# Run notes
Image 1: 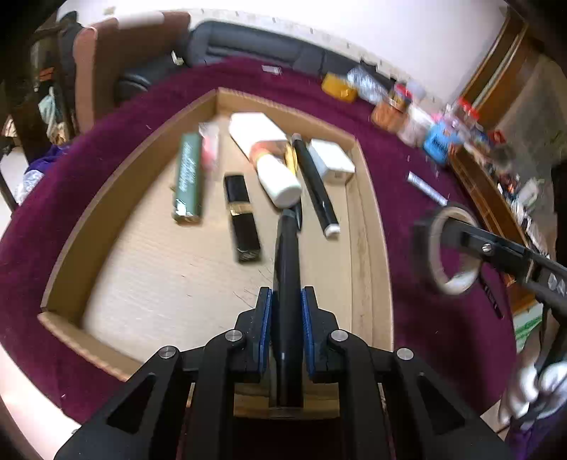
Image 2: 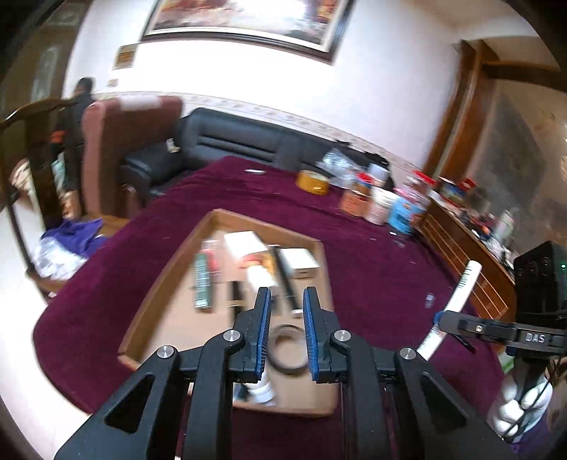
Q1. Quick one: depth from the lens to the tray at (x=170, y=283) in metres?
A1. 0.234

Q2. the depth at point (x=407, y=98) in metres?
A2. 1.368

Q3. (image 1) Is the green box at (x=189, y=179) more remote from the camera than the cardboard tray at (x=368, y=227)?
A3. no

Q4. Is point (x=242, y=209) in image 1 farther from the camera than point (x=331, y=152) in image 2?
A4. no

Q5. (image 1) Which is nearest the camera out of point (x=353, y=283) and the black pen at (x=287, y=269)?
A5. black pen at (x=287, y=269)

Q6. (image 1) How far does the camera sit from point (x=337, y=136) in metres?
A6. 0.250

